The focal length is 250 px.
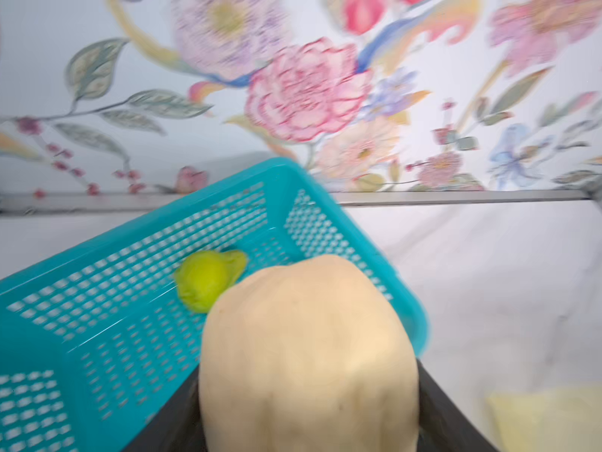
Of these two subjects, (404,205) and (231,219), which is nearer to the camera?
(231,219)

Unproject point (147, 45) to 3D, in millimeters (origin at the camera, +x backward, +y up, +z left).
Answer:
(-258, 170, 154)

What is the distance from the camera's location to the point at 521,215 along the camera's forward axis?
499mm

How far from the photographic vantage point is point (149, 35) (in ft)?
0.821

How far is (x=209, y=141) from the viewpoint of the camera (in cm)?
35.7

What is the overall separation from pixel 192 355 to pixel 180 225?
0.142 metres

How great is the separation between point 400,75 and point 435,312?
315mm

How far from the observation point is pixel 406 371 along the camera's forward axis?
67 mm

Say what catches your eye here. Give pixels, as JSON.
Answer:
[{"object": "cream pear", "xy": [306, 353]}]

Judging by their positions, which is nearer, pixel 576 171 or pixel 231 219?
pixel 231 219

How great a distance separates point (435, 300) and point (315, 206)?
9.26 inches

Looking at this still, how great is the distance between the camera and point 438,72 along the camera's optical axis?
0.321 metres

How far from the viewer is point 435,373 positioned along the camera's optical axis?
0.331 m

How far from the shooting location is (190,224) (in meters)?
0.296

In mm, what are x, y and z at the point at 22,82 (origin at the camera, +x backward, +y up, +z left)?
(-272, 140, 289)

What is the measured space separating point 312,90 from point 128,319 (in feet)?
1.127

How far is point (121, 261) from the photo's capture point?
10.67 inches
